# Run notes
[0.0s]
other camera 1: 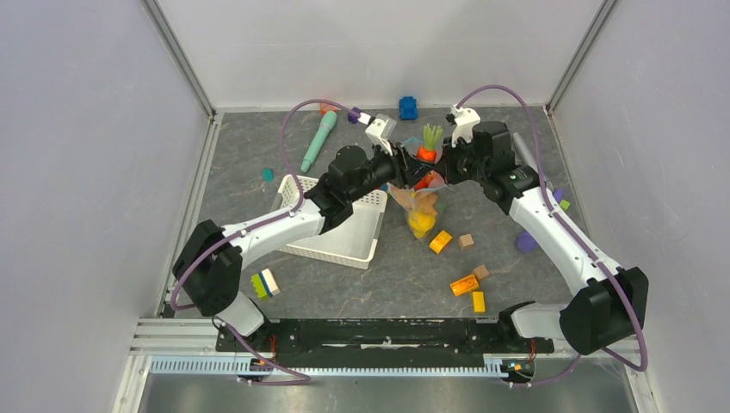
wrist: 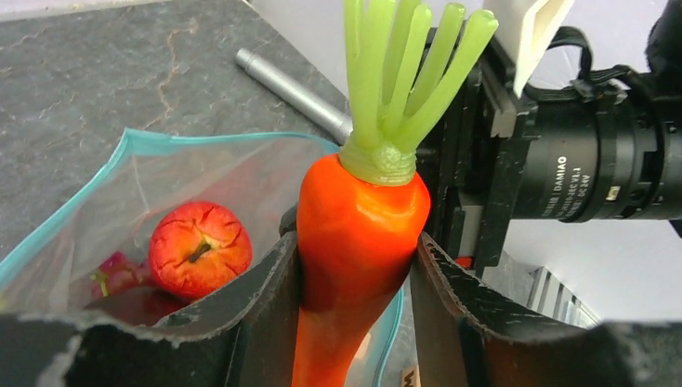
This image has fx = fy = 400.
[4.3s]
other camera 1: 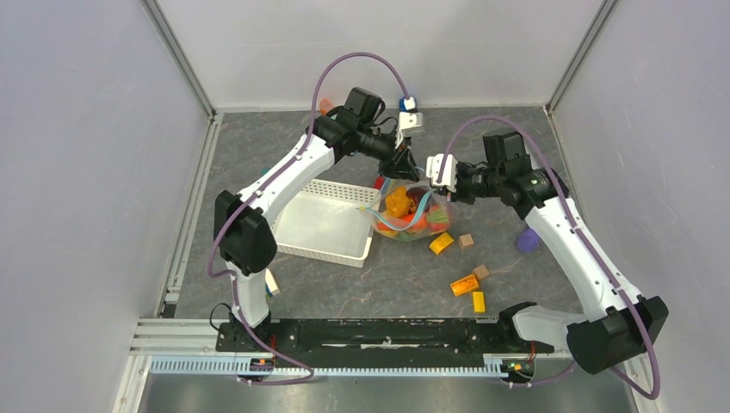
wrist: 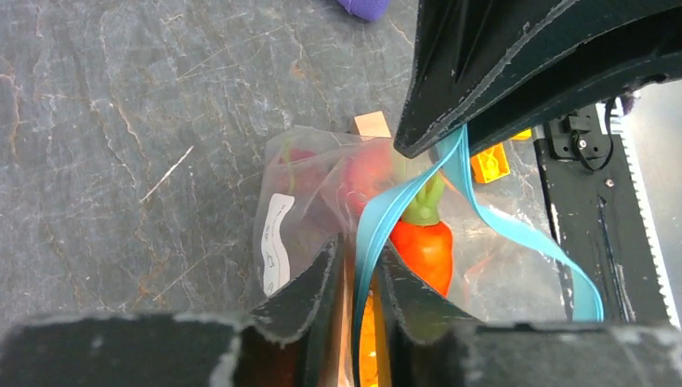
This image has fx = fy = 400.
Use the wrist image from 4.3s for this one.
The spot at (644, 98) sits 48.6 centimeters from the camera.
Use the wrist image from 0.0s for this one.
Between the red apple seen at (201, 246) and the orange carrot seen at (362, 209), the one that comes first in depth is the orange carrot.
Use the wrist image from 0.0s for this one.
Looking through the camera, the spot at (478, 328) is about 6.5 centimeters away.
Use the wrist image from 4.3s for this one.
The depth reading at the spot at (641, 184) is 45.1 centimeters.
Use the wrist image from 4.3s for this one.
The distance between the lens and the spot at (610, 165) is 45.0 centimeters.
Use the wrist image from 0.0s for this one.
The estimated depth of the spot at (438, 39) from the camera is 10.1 centimeters.
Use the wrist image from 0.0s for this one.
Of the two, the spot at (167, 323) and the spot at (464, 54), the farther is the spot at (464, 54).
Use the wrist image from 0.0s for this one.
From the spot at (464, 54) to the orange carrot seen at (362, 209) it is 4.8 centimeters.
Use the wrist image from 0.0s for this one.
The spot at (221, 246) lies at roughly 26.5 centimeters from the camera.
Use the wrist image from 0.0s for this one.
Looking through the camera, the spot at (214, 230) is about 26.6 centimeters away.
